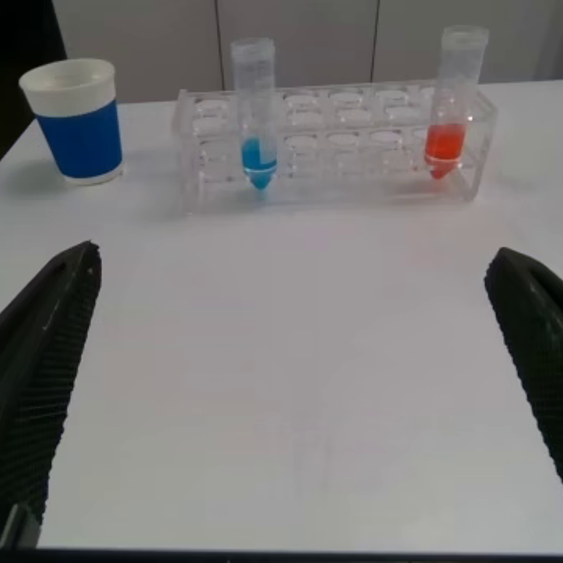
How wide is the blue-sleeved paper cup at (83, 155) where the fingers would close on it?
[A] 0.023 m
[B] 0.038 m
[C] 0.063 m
C
